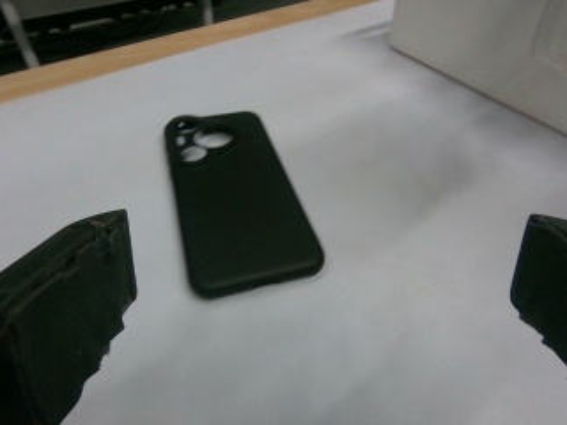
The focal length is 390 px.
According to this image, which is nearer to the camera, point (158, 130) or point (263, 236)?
point (263, 236)

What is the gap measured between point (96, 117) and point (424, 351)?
0.30 m

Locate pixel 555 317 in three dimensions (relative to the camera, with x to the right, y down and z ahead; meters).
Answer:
(0.056, 0.022, 0.078)

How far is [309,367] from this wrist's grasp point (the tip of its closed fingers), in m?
0.10

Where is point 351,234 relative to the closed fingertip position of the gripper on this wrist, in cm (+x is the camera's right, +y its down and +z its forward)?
(3.2, 0.6, 12.9)

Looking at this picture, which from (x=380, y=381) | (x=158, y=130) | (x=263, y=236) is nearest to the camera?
(x=380, y=381)

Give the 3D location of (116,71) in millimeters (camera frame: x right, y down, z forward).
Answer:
(-164, -138, 376)

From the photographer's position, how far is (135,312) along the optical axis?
19.9 centimetres

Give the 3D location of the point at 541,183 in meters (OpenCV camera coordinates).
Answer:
(0.193, -0.022, 0.284)

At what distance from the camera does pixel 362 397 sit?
0.17m

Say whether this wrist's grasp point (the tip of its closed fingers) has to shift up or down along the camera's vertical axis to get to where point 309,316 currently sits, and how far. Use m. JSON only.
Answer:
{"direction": "down", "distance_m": 0.047}

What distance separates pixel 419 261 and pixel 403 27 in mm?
290

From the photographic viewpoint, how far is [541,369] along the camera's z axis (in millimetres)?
187

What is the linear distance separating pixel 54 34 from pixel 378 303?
2.20 metres

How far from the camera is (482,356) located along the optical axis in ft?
0.62

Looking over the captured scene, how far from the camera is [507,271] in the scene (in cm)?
22.7

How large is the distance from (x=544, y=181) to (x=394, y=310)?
0.18 metres

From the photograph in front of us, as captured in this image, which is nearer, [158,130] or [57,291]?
[57,291]

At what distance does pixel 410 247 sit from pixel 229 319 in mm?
118

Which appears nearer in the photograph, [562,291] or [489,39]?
[562,291]

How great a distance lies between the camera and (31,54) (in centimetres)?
143.7

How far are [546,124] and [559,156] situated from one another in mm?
42

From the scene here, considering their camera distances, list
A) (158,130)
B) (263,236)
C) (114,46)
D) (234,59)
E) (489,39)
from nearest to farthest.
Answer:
(263,236)
(158,130)
(489,39)
(234,59)
(114,46)

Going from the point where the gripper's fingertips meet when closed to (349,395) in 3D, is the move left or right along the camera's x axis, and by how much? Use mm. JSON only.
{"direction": "right", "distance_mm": 20}

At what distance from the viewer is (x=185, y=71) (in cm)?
38.1

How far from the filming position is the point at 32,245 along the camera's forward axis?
22.7cm

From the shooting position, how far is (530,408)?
17.4 centimetres
